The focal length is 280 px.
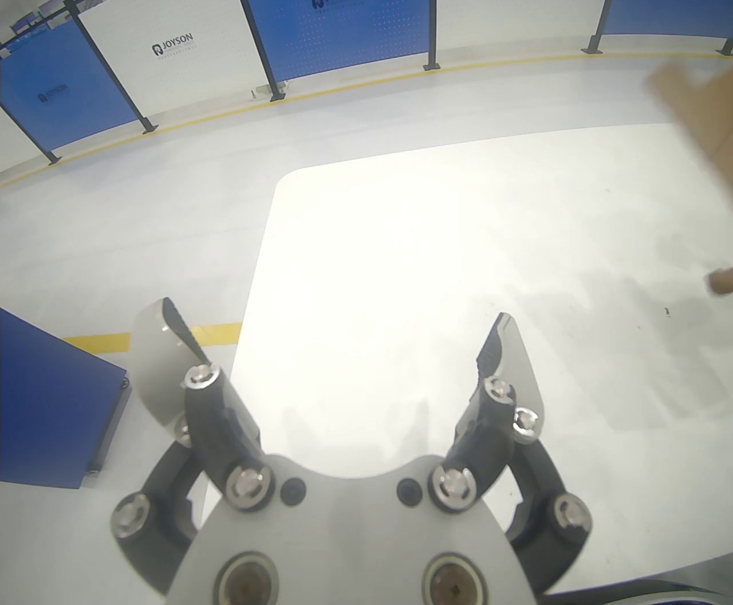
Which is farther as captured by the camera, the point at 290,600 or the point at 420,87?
the point at 420,87

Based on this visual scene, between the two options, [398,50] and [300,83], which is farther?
[300,83]

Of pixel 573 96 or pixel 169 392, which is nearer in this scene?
pixel 169 392

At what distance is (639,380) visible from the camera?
237 mm

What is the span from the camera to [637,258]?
308 millimetres

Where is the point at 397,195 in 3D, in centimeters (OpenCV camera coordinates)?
(6.7, -17.4, 44.3)

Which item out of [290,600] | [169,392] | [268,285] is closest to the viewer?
[290,600]

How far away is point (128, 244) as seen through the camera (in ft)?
5.66

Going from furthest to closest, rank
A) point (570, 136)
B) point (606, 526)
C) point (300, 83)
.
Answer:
point (300, 83) → point (570, 136) → point (606, 526)

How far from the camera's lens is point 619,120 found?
1.59m

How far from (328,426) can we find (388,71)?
321.6 centimetres

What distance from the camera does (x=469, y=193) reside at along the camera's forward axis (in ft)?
1.37

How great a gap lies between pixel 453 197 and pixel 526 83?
8.226 feet

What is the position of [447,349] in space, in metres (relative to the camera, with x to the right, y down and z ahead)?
(0.096, 0.049, 0.287)

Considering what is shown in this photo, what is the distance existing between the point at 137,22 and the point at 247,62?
3.200 feet

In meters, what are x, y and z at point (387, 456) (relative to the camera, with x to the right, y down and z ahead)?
(0.029, 0.137, 0.241)

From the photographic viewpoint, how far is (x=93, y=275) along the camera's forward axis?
1.62 m

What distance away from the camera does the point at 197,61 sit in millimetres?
2424

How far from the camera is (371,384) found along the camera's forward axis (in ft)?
0.91

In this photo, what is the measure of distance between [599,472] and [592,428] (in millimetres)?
35

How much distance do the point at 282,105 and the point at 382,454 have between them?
3112mm

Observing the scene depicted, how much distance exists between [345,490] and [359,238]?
1.200 ft

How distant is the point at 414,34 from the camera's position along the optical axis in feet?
7.22
